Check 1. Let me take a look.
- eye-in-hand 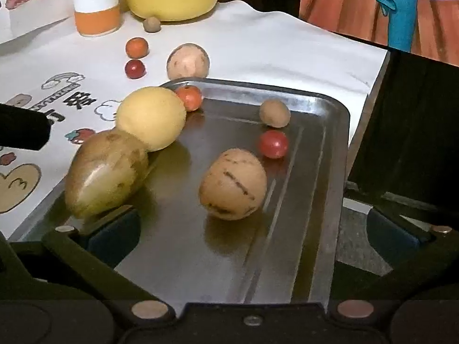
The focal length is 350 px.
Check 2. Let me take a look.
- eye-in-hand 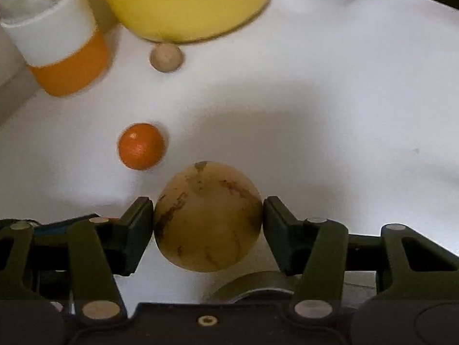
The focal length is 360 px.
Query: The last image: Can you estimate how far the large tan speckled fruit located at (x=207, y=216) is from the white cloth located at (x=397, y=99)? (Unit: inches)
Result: 7.4 inches
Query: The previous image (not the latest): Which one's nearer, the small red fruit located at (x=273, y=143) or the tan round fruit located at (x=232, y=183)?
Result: the tan round fruit
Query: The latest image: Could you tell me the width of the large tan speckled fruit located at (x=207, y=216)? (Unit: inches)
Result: 1.6 inches
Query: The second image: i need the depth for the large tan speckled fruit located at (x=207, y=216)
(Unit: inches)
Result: 5.0 inches
